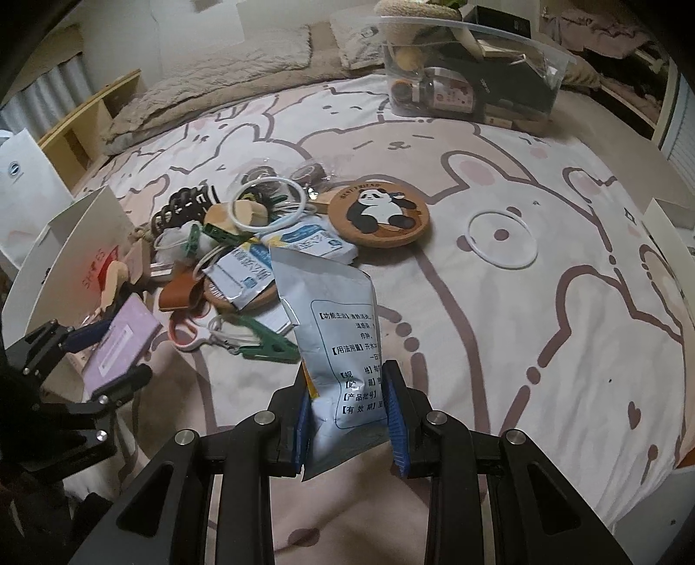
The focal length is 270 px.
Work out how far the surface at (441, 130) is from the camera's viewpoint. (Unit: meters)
0.367 m
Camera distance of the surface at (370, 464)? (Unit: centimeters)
14.8 cm
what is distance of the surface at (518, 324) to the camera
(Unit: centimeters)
18.5 cm
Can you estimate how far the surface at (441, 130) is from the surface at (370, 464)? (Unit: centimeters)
46.7 cm
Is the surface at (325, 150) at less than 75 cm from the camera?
yes
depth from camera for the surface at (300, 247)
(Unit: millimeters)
222 mm
